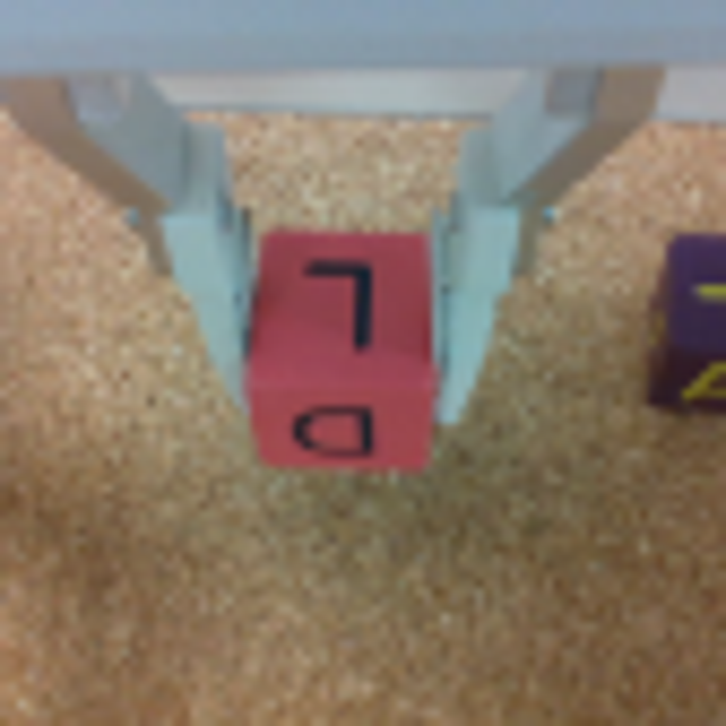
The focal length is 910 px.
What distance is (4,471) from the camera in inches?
10.48

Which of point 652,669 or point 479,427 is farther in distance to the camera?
point 479,427

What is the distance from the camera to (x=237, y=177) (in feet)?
1.017

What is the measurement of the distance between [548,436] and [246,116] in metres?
0.157

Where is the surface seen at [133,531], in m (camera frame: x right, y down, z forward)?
(-0.066, 0.047, 0.254)

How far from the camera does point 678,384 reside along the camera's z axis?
24.6 cm

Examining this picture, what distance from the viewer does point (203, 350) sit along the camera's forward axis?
27.9 cm

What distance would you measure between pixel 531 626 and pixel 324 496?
65 millimetres

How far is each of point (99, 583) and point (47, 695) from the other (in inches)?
1.18

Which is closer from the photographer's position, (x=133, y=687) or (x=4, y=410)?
(x=133, y=687)

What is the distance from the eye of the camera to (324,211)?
0.982ft

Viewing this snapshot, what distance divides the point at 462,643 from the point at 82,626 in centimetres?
10.0

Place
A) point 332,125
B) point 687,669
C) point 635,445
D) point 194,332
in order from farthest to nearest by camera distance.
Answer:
1. point 332,125
2. point 194,332
3. point 635,445
4. point 687,669

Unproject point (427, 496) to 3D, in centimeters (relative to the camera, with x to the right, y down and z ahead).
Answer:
(1.5, 3.7, 25.1)

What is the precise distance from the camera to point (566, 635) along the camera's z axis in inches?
9.11

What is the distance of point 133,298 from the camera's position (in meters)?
0.290

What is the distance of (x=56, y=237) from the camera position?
30.5 centimetres

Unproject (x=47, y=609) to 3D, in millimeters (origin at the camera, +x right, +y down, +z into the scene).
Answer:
(-87, 66, 246)

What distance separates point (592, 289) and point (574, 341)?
19mm

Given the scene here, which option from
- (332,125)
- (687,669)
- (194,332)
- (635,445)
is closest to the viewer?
(687,669)

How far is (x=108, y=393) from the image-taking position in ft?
0.902

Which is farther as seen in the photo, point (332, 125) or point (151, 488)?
point (332, 125)

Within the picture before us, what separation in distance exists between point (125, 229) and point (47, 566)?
114 millimetres
